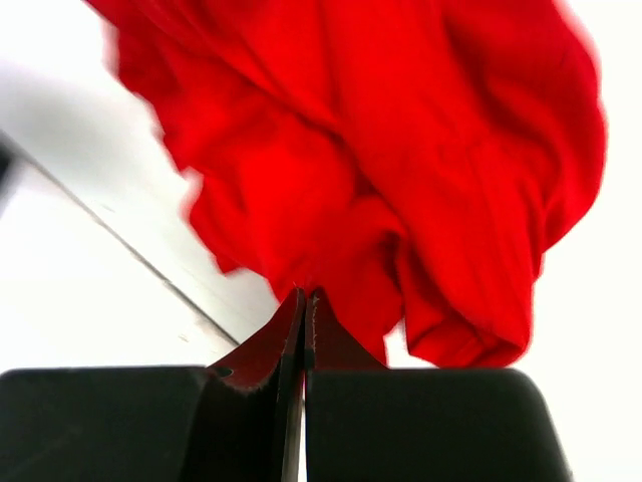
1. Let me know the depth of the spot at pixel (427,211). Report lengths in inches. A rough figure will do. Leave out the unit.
7
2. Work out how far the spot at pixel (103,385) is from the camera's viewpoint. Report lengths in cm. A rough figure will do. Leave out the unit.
3
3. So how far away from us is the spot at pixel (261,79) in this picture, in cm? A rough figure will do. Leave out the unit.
21
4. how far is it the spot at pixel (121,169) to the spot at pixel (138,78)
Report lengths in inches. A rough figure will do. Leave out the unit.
3
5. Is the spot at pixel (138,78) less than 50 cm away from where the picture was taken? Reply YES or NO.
YES
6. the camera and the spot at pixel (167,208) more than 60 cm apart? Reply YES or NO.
NO
